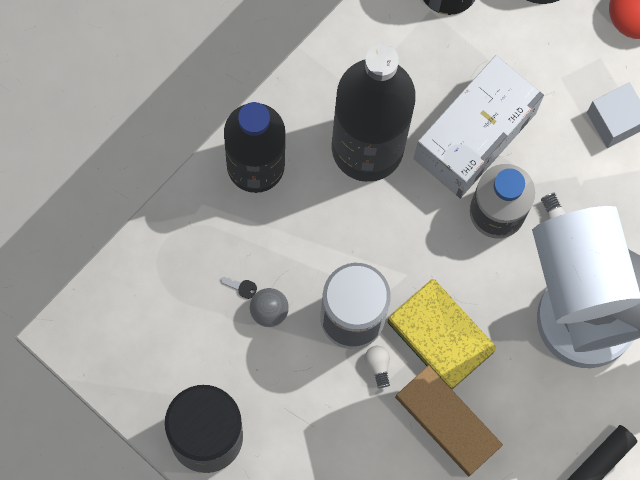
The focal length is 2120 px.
**Question:** How much distance separates the camera from the point at <509, 176> (metres)? A rough figure will do.
**Answer:** About 2.1m

**Question:** From this vantage point, how far off is the bottle near <502, 201> (metres)? A rough figure will do.
**Answer:** About 2.1m

**Question:** Is the can near <354, 305> at less than 1m from the camera? Answer yes or no.
**Answer:** No

**Question:** Note to self: check how much farther the point at <82, 206> is from the camera than the point at <557, 138>. Report lengths in metres. A rough figure will do.
**Answer:** About 0.6m

**Question:** i need the depth for the point at <197, 126>
Report lengths in metres. A rough figure will do.
**Answer:** About 2.9m

**Question:** how far the can near <354, 305> from the bottle near <502, 201>
Report lengths in metres. A rough figure will do.
**Answer:** About 0.2m

